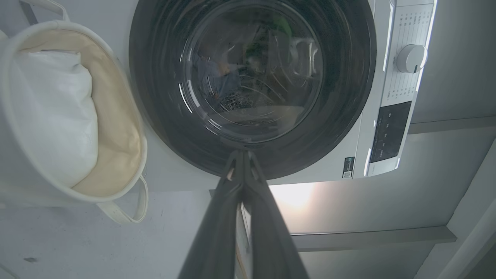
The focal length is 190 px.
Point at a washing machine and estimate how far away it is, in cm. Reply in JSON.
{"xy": [279, 78], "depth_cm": 44.3}
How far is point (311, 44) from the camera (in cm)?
39.5
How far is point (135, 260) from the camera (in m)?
0.674
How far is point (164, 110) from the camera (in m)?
0.432
